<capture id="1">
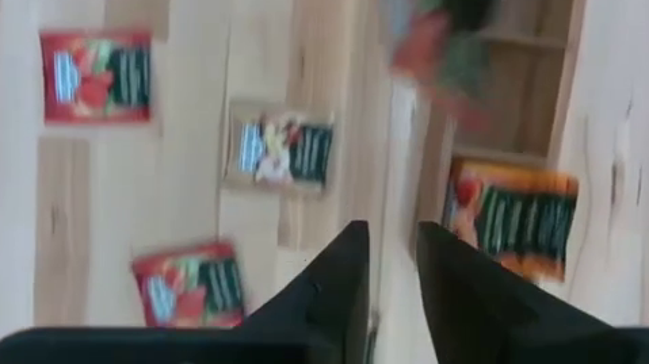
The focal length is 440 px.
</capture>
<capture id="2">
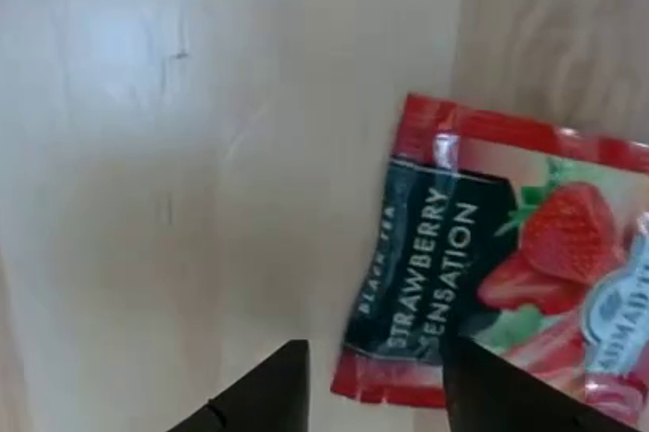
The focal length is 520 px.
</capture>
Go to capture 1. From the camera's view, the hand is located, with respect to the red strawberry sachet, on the right.
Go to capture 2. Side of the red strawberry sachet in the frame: right.
